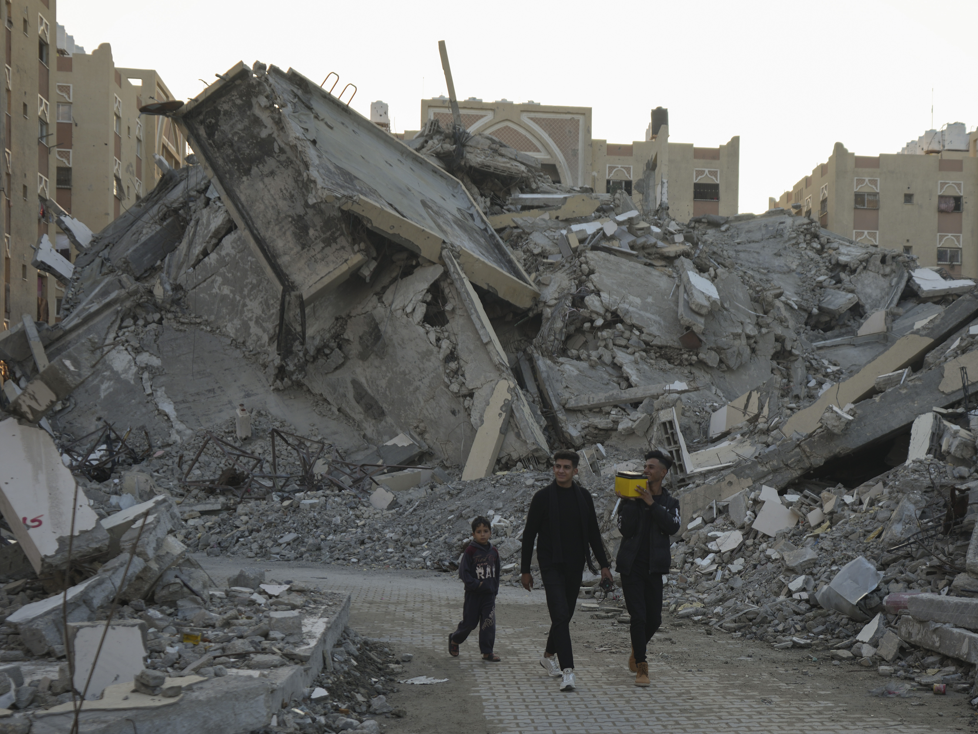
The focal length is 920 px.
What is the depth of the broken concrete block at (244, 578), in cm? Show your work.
Edge pixels: (227, 579), (265, 579)
Real size ≈ 25.7 cm
Apparent size = 265 - 227 = 38 px
Distance = focal length · real size / apparent size = 920 · 25.7 / 38 = 622.2 cm
